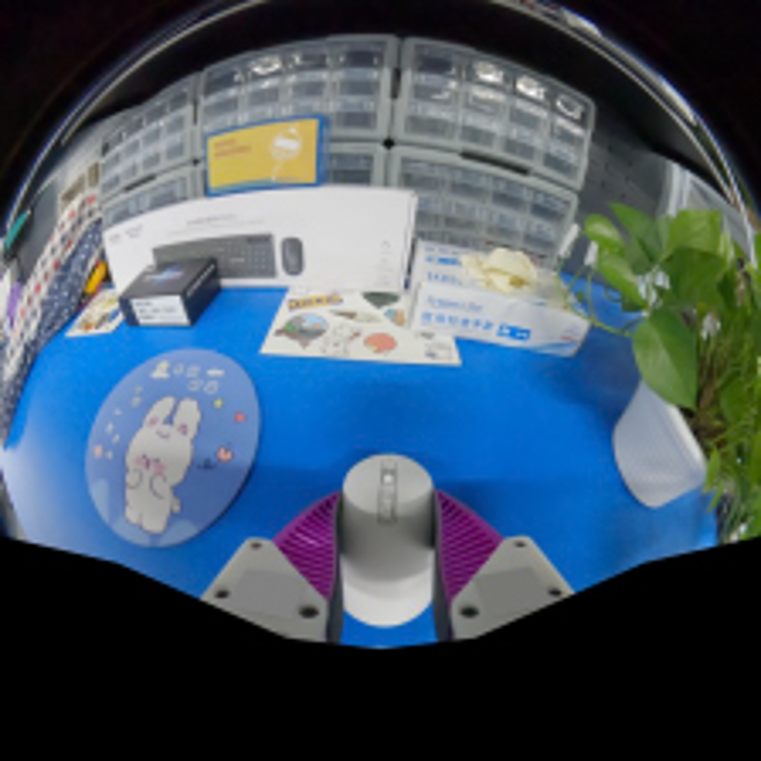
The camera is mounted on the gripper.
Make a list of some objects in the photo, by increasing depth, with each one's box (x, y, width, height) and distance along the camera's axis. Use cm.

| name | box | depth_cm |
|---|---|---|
| blue round mouse pad | [85, 350, 177, 197] | 20.7 |
| yellow box | [207, 116, 119, 78] | 24.1 |
| small black box | [119, 258, 102, 68] | 27.9 |
| clear plastic drawer cabinet | [326, 143, 61, 44] | 30.5 |
| white keyboard box | [105, 187, 313, 105] | 32.5 |
| sticker sheet | [262, 289, 200, 78] | 32.5 |
| clear plastic drawer cabinet | [387, 146, 191, 119] | 34.1 |

